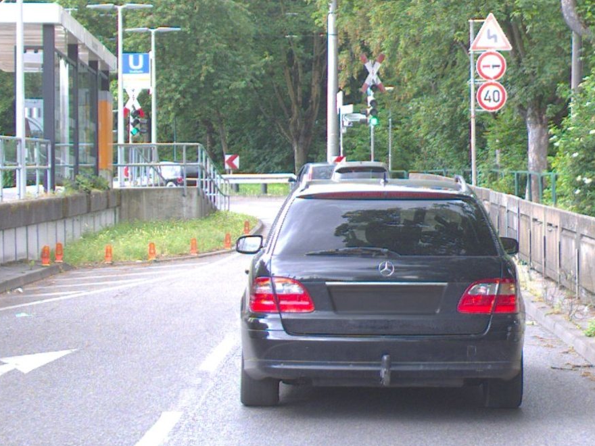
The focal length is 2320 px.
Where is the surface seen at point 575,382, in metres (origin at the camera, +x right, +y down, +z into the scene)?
(2.07, 1.18, 17.17)

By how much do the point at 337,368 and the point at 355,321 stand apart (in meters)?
0.29

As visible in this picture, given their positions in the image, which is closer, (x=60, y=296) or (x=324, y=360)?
(x=324, y=360)

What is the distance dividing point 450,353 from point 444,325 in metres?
0.17

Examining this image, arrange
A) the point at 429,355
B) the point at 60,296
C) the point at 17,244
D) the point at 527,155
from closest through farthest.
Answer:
the point at 429,355 < the point at 60,296 < the point at 17,244 < the point at 527,155

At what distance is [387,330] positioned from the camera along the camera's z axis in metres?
13.4

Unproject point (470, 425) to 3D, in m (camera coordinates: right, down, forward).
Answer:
(1.02, 1.20, 13.73)

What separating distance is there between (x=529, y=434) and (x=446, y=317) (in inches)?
38.4

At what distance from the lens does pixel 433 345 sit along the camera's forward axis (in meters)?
13.3

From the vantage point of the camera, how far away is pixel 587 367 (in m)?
18.2

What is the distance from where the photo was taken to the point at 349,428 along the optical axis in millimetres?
13808

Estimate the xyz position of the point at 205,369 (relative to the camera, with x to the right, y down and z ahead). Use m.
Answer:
(-0.70, 1.12, 17.78)

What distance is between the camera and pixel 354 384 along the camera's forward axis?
13.3 m

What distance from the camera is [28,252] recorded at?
1252 inches

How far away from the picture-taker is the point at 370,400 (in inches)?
535

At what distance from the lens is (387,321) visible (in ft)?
43.8

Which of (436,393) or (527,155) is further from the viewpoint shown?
(527,155)

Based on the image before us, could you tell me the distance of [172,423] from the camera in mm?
14144

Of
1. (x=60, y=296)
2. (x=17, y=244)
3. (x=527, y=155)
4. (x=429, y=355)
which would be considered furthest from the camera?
(x=527, y=155)

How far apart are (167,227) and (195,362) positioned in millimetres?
26671

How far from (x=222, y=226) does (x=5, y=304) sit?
20940 mm

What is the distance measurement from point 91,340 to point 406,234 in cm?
754
